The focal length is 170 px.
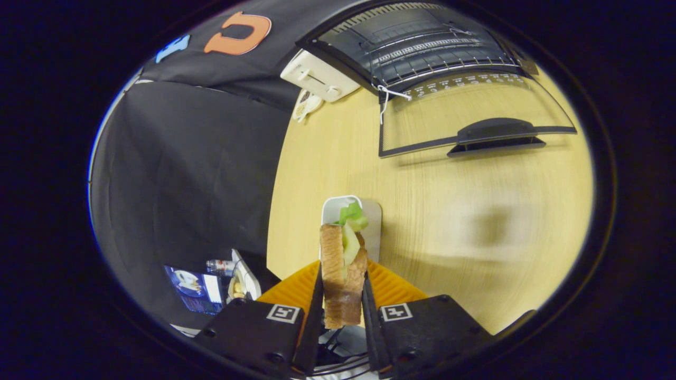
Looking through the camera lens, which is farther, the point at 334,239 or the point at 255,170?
the point at 255,170

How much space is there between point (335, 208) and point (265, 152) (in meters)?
0.712

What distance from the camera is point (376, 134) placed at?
24.1 cm

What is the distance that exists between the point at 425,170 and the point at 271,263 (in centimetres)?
43.5

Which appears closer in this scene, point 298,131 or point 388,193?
point 388,193

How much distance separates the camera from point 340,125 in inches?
12.06

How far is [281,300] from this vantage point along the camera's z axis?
7.8 centimetres

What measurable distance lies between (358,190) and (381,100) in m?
0.158

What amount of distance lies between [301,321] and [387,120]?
0.900ft

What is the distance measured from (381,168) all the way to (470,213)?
0.433 feet

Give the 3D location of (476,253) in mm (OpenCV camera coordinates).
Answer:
(133, 64, 124)

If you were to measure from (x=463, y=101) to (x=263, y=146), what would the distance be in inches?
32.50

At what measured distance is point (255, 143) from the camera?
72.4 centimetres

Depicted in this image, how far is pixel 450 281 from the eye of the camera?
0.134 metres

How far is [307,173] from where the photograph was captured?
0.354 meters

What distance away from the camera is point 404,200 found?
0.194 m

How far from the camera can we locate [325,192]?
29.8 cm

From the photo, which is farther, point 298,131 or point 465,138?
point 298,131

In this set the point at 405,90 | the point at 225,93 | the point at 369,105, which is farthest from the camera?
the point at 225,93

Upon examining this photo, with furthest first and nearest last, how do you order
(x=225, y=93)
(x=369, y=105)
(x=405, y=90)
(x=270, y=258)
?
(x=225, y=93) → (x=270, y=258) → (x=369, y=105) → (x=405, y=90)

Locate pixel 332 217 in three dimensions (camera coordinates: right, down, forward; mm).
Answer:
(-12, 29, 213)

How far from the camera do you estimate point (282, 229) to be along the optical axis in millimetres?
386

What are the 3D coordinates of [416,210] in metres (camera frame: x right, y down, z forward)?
(0.083, 0.018, 0.181)
